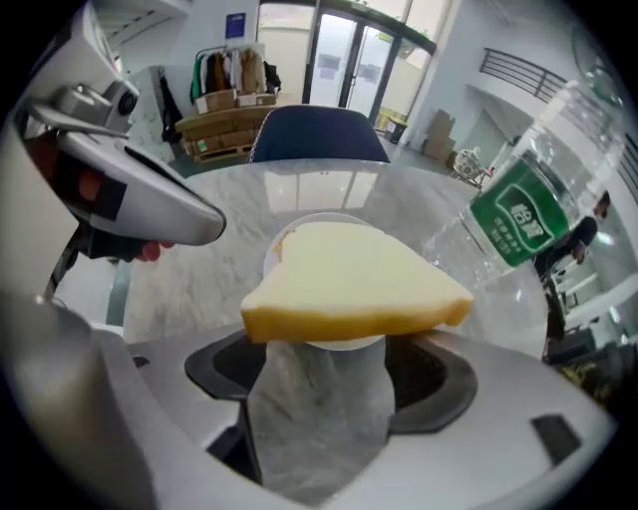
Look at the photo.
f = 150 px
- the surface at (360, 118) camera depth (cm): 30.0
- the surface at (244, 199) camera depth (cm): 19.1
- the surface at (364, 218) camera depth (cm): 20.5
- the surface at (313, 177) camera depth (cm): 24.1
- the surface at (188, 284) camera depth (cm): 12.0
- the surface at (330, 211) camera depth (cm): 20.2
